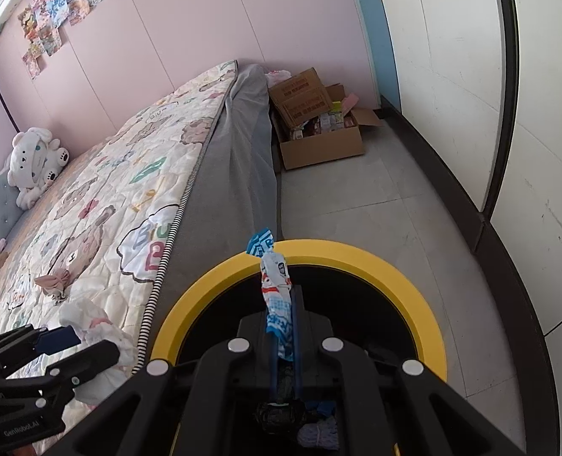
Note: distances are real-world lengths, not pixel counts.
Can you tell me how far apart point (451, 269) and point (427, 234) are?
171 millimetres

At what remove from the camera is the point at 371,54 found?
1.19 m

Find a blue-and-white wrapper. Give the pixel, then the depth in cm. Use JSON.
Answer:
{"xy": [275, 291], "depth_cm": 11.5}

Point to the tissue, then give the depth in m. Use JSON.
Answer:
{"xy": [92, 325], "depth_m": 0.134}

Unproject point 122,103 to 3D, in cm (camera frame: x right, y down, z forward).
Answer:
(-112.1, -87.2, 142.9)

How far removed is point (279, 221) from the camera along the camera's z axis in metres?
1.07

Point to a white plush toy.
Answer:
(34, 164)

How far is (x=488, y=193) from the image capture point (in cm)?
53.2

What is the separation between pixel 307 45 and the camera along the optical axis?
1.21 m

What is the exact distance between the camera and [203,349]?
0.886ft

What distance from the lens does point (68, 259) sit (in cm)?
39.0

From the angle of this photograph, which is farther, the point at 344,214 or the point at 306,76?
the point at 306,76

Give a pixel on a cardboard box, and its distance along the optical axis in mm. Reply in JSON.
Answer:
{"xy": [322, 144], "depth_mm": 1286}

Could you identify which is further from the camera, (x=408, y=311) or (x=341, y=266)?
(x=341, y=266)

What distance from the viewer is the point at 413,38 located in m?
0.65

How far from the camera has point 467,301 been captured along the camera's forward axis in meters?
0.62

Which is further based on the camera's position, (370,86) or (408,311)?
(370,86)

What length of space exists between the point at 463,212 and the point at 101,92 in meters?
2.19

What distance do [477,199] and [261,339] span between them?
79.2cm

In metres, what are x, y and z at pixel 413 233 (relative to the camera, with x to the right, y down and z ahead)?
(0.486, 0.021, 0.866)

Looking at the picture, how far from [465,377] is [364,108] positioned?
1.52m

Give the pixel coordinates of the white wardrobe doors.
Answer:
(557,164)
